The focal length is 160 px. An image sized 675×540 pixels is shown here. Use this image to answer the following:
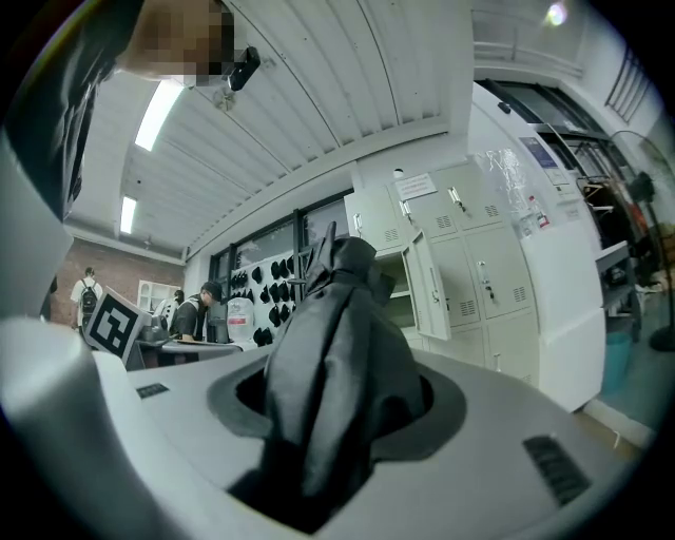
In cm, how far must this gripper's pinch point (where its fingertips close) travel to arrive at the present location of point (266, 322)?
232.4

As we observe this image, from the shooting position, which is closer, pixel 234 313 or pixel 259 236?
pixel 234 313

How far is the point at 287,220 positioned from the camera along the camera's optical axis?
2.312m

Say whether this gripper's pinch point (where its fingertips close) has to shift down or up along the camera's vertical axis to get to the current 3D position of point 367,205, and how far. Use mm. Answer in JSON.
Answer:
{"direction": "up", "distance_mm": 435}

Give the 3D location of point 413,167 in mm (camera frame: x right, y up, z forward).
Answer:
(733, 971, 1318)

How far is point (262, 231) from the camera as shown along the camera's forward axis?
2.516m

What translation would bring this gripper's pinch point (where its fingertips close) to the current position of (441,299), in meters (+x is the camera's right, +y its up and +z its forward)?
(0.361, -0.058, 0.381)

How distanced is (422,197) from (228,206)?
2797mm

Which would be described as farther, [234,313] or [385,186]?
[234,313]

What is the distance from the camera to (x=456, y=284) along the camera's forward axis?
0.656m

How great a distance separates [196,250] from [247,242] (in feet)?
5.316

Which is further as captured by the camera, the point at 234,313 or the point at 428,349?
the point at 234,313

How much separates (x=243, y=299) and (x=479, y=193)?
87.65 inches

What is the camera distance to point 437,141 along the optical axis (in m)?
1.244

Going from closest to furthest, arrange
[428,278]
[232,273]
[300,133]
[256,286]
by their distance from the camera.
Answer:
[428,278]
[300,133]
[256,286]
[232,273]

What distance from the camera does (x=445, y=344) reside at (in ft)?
2.036

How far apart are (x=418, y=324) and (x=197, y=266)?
4132 millimetres

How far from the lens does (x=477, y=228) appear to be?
64.9cm

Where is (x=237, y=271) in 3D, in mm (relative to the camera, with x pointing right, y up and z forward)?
(-1814, -86, 2588)

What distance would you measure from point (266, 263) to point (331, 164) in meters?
1.662

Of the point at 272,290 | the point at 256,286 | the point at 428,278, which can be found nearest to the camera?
the point at 428,278

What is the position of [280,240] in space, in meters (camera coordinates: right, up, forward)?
(-0.885, 0.390, 2.306)

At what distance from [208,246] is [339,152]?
10.291 ft

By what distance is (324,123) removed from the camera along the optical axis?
1322 mm

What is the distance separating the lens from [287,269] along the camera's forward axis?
6.765 feet

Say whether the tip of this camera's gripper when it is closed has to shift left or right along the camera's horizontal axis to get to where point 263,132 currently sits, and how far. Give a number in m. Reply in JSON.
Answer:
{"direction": "left", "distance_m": 0.787}

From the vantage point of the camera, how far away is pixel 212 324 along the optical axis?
2.625 m
